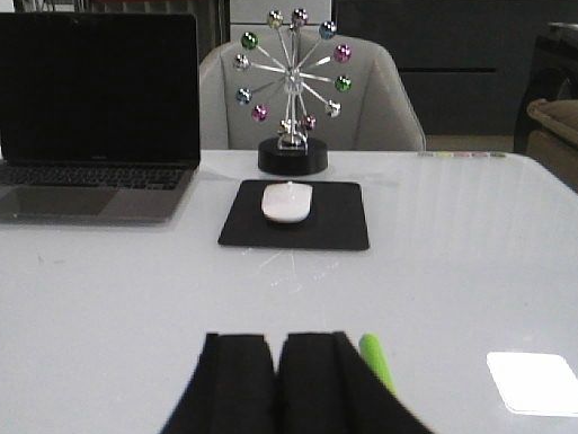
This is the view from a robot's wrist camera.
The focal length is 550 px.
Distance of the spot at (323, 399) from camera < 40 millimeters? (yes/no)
No.
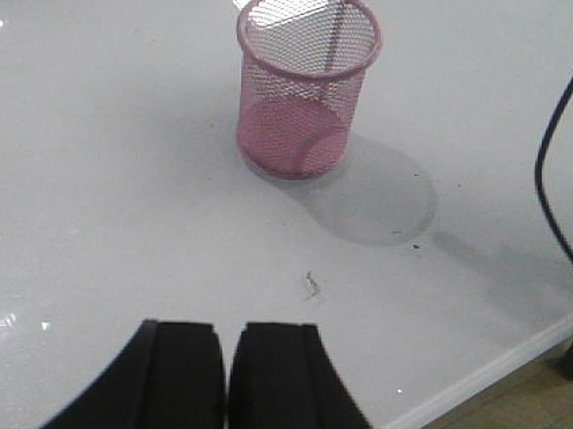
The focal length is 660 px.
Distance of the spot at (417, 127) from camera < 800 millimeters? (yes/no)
Yes.
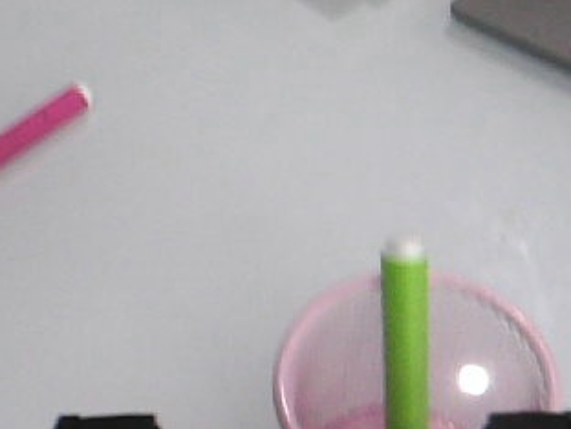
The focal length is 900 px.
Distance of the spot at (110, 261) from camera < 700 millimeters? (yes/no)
Yes.
